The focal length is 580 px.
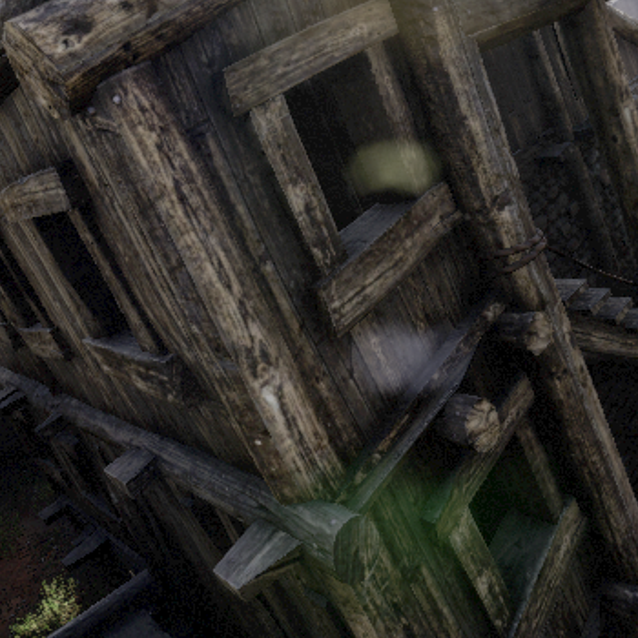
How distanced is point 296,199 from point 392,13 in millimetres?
1404

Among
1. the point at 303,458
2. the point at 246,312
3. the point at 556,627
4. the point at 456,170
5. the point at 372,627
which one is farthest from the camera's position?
the point at 556,627

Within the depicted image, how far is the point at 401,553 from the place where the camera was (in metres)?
3.67

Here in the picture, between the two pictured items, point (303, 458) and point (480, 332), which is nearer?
point (303, 458)

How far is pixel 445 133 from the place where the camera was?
12.4ft

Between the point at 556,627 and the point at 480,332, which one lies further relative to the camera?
the point at 556,627

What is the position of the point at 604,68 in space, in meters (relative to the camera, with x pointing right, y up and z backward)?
(2.64, 2.32, -4.87)

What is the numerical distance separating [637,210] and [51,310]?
545cm

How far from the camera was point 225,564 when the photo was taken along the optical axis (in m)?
3.32

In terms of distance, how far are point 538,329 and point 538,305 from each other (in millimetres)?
231

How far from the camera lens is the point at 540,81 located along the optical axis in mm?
7865

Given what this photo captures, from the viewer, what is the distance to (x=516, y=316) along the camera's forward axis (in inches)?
159

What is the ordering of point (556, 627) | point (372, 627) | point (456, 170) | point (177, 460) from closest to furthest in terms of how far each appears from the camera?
point (372, 627), point (456, 170), point (177, 460), point (556, 627)

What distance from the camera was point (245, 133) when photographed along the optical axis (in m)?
3.00

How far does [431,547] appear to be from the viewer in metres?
3.82

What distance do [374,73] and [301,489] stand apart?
2.41m

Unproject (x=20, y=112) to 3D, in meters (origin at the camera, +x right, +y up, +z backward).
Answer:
(-1.57, 1.12, -3.26)

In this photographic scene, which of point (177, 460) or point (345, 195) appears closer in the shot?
point (177, 460)

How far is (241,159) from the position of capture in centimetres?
300

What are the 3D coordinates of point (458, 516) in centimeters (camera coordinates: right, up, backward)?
(92, -126, -385)

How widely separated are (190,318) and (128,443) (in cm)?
247

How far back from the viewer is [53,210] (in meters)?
3.27

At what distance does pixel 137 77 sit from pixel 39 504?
16.3 metres
